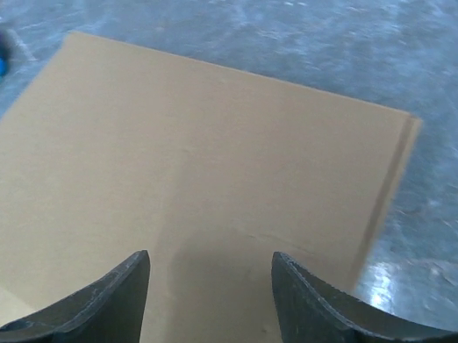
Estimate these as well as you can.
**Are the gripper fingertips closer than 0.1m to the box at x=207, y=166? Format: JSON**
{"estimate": true}

